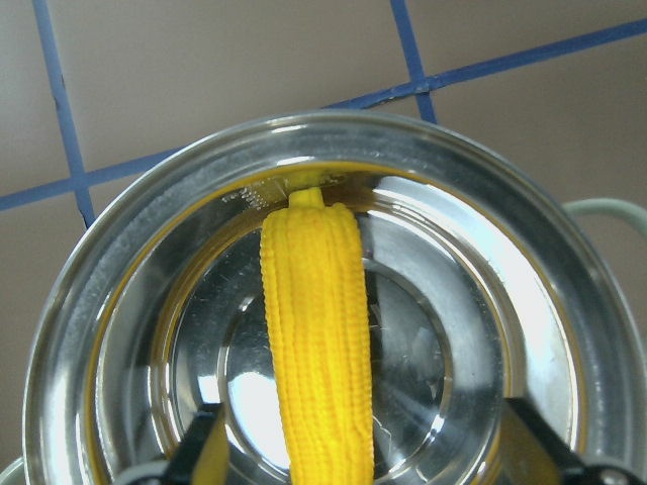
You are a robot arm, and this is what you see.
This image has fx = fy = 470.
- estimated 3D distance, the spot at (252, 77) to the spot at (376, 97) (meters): 0.088
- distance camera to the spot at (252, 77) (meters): 0.329
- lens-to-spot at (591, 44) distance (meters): 0.324
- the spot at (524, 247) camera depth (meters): 0.201
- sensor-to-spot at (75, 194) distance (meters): 0.329
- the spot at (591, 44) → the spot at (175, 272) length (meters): 0.314
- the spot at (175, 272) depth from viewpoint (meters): 0.243
